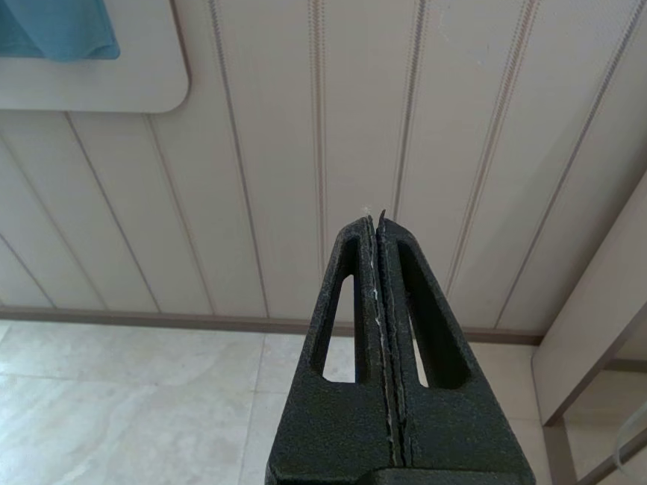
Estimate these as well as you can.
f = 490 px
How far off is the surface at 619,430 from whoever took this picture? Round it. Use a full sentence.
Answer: The estimated depth of the surface at 619,430 from the camera is 95 centimeters.
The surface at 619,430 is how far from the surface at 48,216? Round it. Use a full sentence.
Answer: A straight line from the surface at 48,216 to the surface at 619,430 would be 113 centimeters long.
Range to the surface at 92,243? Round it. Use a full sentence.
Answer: In camera coordinates, the surface at 92,243 has a depth of 85 centimeters.
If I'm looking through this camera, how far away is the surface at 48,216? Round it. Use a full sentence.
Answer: The z-distance from the camera to the surface at 48,216 is 80 centimeters.
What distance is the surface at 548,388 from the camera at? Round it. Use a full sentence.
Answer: From where the picture was taken, the surface at 548,388 is about 90 centimeters away.
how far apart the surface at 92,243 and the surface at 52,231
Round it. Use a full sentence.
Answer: From the surface at 92,243 to the surface at 52,231 it is 6 centimeters.
